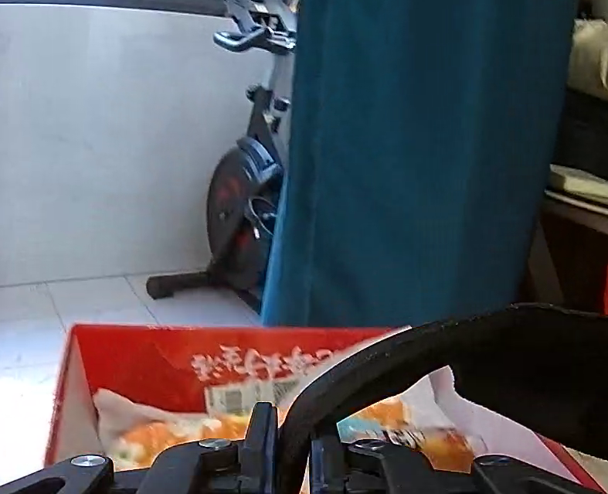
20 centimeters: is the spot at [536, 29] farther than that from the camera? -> Yes
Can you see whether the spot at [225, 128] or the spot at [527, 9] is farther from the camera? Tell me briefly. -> I'd go with the spot at [225, 128].
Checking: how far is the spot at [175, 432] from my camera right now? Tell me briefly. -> Maybe 34.2 centimeters.
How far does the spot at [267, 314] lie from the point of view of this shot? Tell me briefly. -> 62.9 centimeters from the camera.
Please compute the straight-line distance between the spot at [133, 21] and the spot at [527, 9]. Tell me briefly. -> My estimate is 171.1 centimeters.
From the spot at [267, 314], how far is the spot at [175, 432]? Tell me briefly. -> That's roughly 29.3 centimeters.
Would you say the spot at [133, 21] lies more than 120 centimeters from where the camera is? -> Yes
